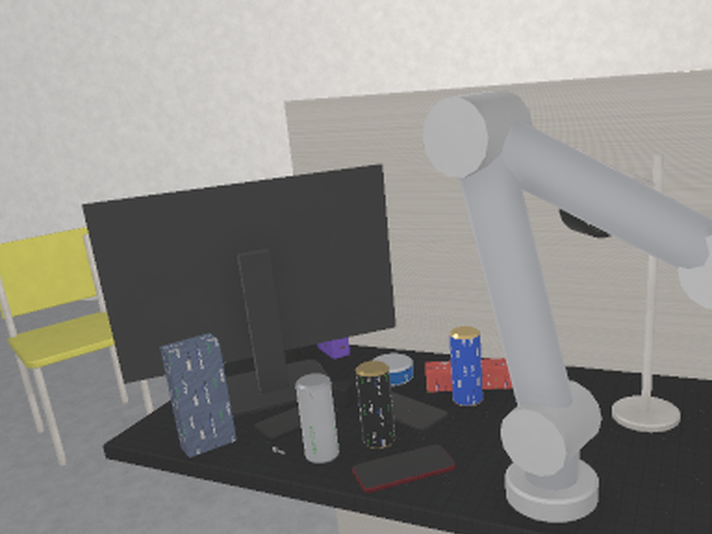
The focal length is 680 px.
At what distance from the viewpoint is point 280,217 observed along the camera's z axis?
4.099 ft

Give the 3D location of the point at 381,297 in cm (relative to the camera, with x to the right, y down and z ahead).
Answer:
(5.0, 6.1, 134.7)

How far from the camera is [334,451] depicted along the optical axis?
3.437ft

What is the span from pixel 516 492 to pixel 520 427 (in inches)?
3.75

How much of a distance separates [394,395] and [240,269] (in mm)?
360

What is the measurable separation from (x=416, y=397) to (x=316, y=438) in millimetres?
264

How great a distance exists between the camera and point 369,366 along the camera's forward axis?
1.06 m

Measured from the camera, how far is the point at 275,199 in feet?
4.06

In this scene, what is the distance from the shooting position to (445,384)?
1.24 metres

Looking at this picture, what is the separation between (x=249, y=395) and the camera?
1.28 metres

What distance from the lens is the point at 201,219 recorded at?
120.7cm

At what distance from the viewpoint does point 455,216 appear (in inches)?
61.17

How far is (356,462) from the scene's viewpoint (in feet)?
3.41

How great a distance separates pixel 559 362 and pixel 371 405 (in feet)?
1.06

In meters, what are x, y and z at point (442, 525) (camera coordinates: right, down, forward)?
(0.117, 0.351, 0.900)

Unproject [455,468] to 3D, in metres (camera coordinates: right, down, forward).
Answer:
(0.147, 0.299, 0.990)

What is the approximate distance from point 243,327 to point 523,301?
2.021ft

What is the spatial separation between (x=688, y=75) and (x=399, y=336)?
2.805 ft
